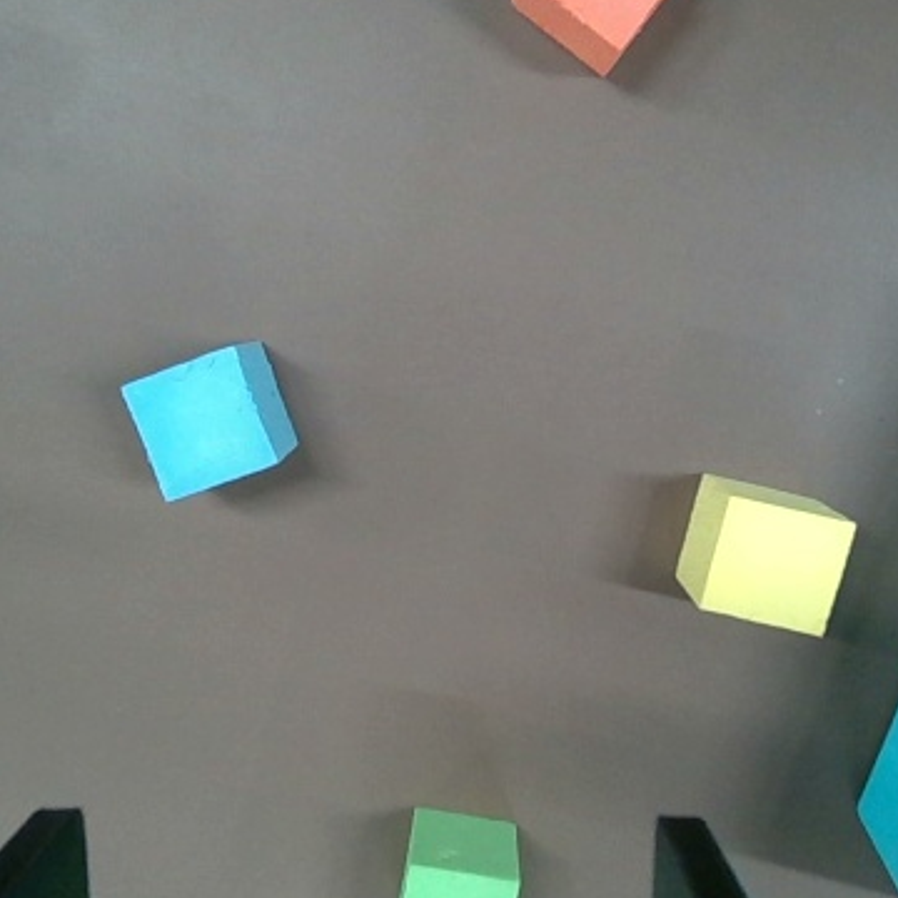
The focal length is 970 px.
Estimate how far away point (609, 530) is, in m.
0.53
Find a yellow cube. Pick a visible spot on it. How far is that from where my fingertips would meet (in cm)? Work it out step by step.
Where the fingertips would meet: at (379, 836), depth ≈ 16.4 cm
Yellow cube: at (767, 550), depth ≈ 46.3 cm
Forward = object depth - fingertip depth = 46.3 - 16.4 = 29.9 cm
Right of the fingertips ≈ 16.6 cm
Down from the fingertips ≈ -2.9 cm
Total distance = √(forward² + right² + down²) = √(29.9² + 16.6² + (-2.9)²) = 34.3 cm
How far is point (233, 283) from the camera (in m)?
0.51
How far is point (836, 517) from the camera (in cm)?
46.5
